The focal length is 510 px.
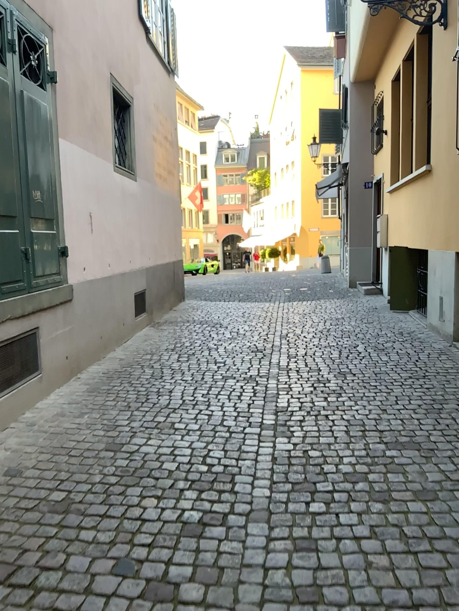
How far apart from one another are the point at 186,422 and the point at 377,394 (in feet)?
5.12

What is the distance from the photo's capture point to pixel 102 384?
453 centimetres

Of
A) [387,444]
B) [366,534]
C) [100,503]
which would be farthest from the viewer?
[387,444]

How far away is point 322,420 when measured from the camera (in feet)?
11.8

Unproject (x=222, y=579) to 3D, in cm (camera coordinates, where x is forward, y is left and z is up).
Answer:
(194, 2, -107)

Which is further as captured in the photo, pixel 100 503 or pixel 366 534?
pixel 100 503

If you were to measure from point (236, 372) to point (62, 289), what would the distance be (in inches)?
70.3

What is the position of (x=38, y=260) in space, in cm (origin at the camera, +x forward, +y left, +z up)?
(397, 148, 30)

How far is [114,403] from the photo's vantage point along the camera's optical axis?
158 inches

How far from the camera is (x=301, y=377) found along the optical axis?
468cm

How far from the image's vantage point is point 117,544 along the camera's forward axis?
2.16 metres

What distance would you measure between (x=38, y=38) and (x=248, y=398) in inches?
135

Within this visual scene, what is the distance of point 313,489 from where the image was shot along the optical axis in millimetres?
2600

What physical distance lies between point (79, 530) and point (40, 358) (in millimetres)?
1986

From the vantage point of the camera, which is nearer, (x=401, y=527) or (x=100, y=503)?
(x=401, y=527)

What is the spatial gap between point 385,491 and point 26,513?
1734 millimetres

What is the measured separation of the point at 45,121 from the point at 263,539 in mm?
3649

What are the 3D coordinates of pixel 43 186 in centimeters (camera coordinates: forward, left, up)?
(411, 149, 91)

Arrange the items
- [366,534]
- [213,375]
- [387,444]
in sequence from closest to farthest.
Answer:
[366,534]
[387,444]
[213,375]

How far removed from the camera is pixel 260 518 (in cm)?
236

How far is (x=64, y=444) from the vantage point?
322cm

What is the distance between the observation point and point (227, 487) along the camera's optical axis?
2664 mm

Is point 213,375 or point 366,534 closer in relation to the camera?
point 366,534
